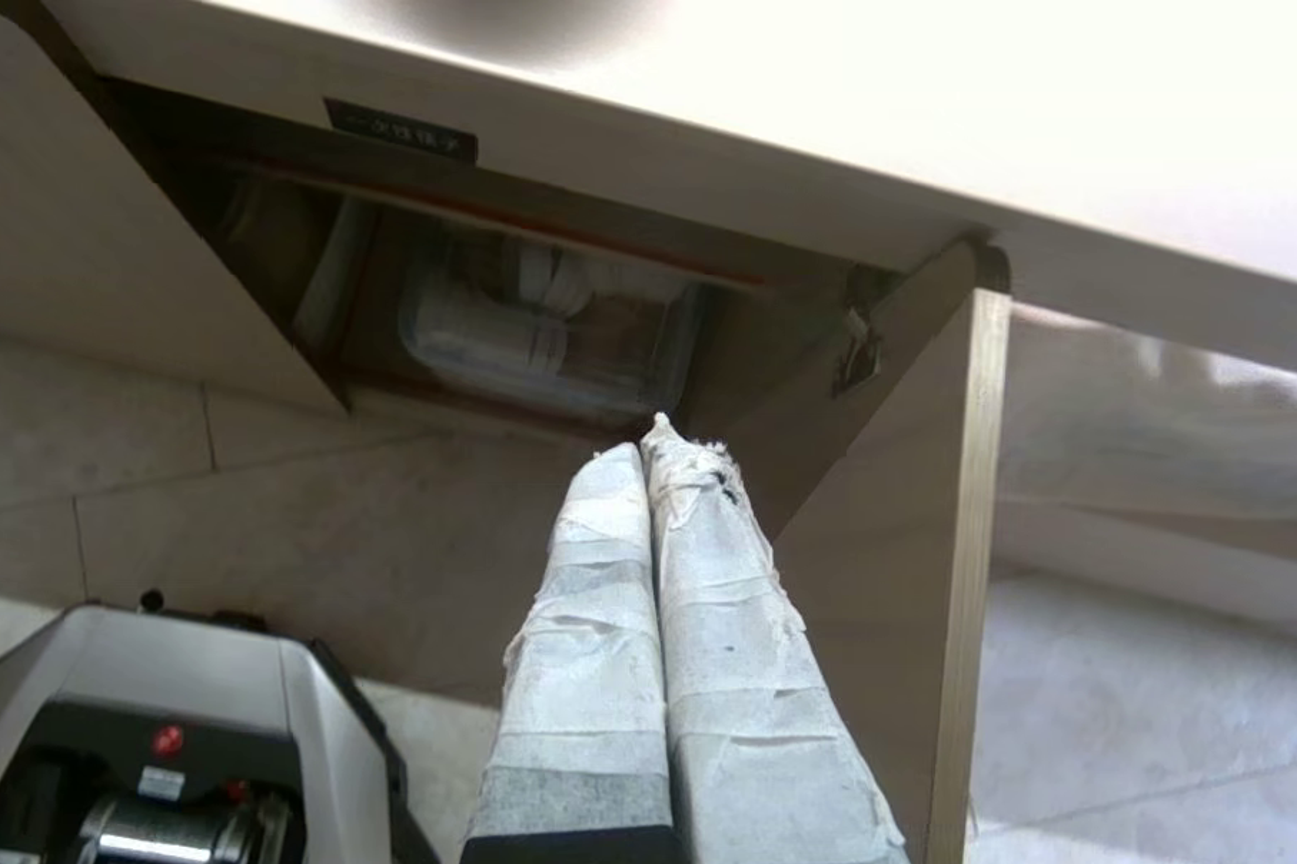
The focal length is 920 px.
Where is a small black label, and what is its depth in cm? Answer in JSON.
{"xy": [373, 123], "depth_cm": 40.4}
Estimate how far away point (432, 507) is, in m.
1.246
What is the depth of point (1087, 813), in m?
1.283
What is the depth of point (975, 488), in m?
0.367
